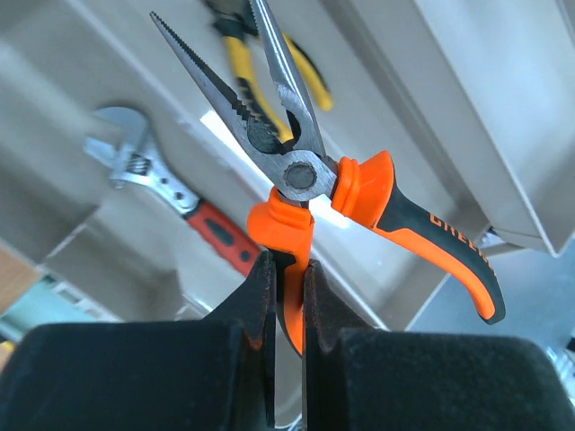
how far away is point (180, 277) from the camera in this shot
Approx. 0.382 m.
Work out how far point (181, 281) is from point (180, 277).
Approx. 0.031 m.
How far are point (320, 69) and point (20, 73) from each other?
Approx. 0.260 m.
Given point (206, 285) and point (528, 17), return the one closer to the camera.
Point (528, 17).
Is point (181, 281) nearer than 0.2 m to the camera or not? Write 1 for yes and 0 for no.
0
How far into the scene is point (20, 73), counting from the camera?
Approx. 0.301 m.
